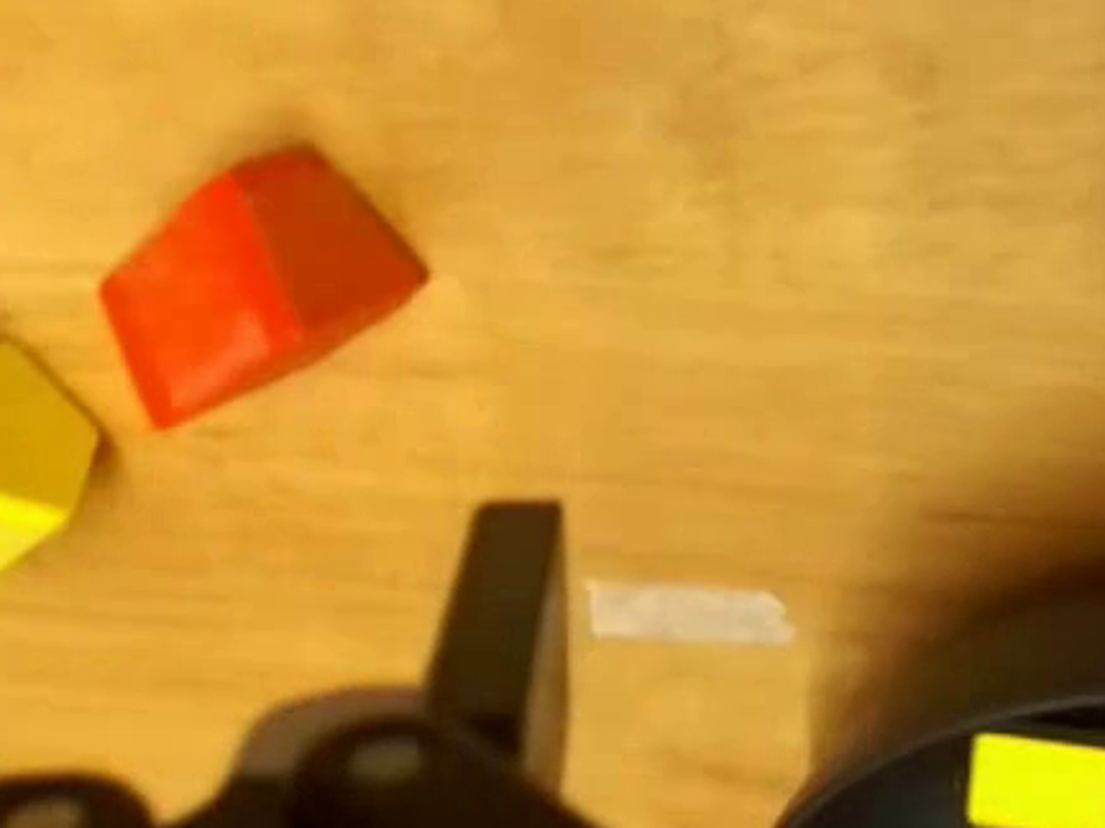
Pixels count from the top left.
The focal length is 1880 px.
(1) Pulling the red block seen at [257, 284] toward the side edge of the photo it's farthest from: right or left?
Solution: right
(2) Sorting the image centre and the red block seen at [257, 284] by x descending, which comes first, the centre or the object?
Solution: the centre
